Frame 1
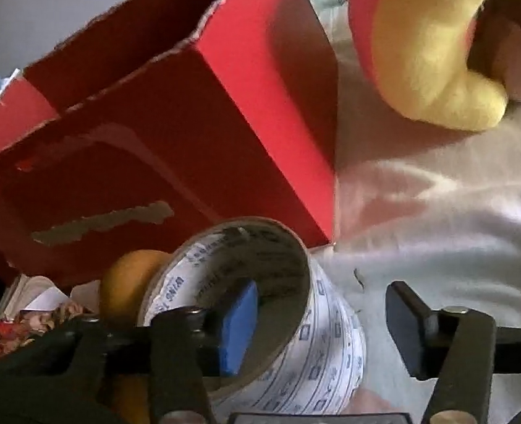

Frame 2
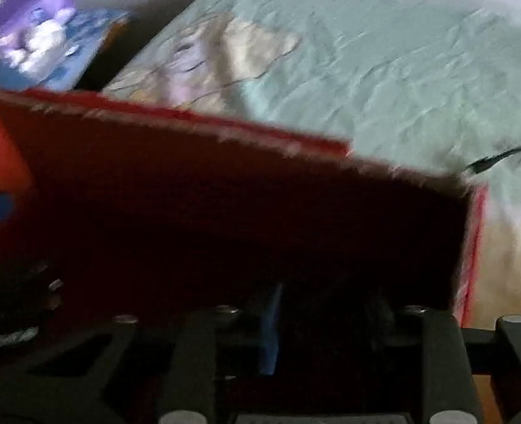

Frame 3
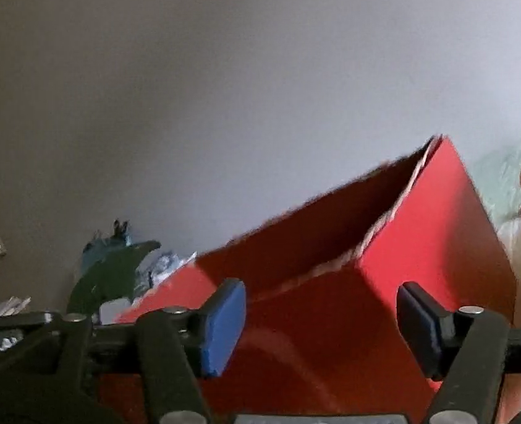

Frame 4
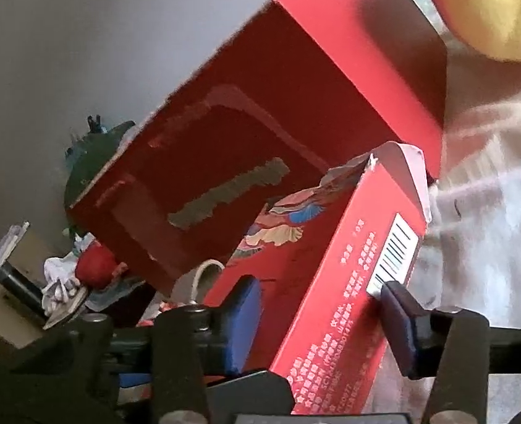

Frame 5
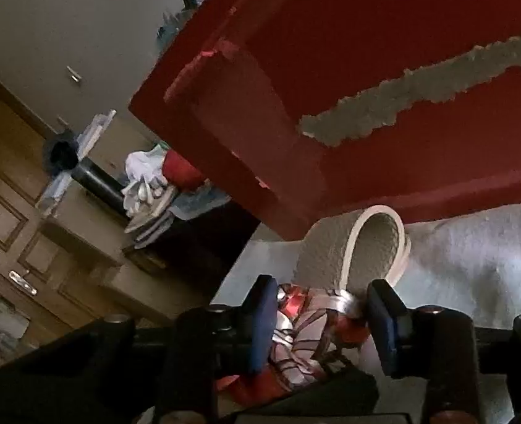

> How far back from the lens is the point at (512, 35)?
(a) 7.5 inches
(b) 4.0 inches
(b)
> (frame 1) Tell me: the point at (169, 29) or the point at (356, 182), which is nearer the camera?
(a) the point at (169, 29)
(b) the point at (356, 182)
(b)
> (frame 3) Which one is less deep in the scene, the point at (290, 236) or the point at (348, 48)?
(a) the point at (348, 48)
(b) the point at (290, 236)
(b)
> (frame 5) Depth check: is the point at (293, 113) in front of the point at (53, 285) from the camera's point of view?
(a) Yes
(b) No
(a)
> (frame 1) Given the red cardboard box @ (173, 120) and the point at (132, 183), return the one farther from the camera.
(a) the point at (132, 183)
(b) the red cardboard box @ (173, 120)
(a)
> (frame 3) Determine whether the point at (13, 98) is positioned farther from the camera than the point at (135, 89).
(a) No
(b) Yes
(b)
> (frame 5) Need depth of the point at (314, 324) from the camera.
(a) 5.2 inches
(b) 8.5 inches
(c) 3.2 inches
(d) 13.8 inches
(a)
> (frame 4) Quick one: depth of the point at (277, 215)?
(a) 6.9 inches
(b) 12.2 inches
(a)
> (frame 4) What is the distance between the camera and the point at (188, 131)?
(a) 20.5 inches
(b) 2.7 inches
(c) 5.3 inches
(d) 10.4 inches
(d)
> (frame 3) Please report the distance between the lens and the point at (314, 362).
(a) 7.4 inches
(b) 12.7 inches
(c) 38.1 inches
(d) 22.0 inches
(a)
